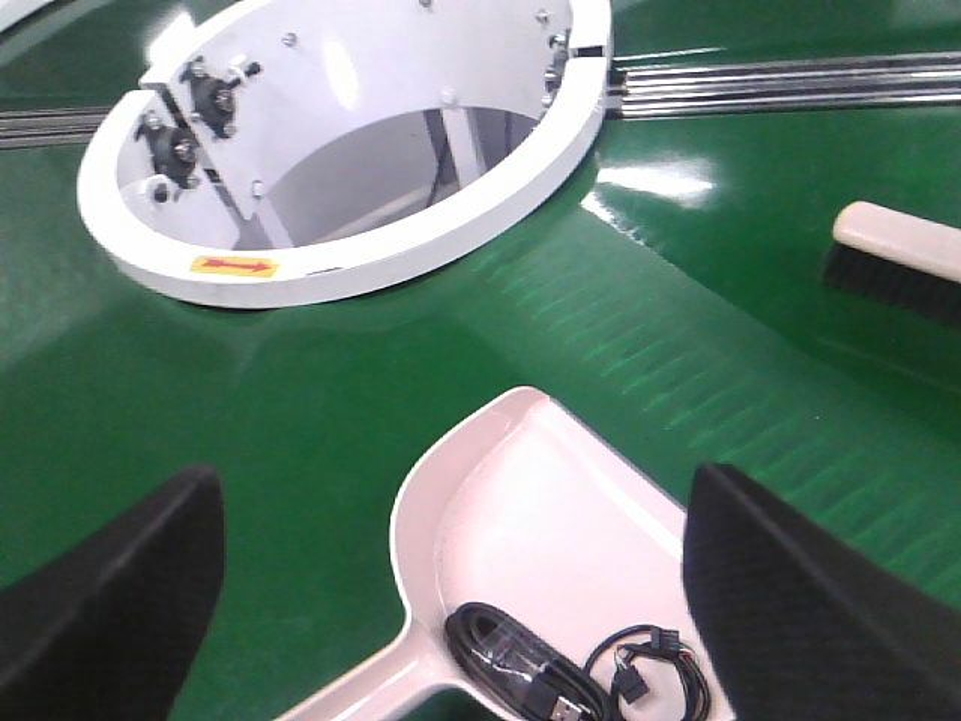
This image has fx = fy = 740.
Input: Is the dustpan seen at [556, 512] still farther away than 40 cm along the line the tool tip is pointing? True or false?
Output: false
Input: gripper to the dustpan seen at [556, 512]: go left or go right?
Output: right
